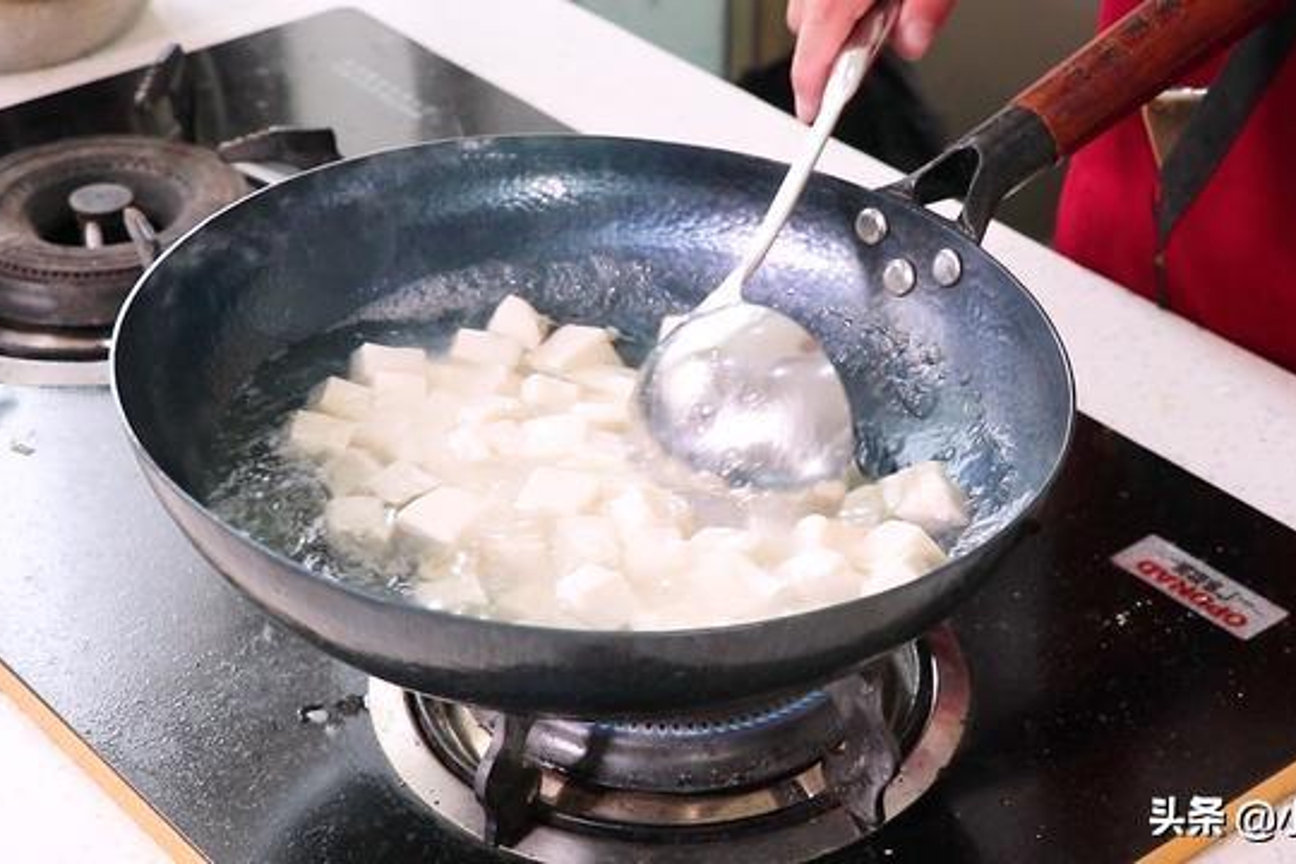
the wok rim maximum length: 12 inches
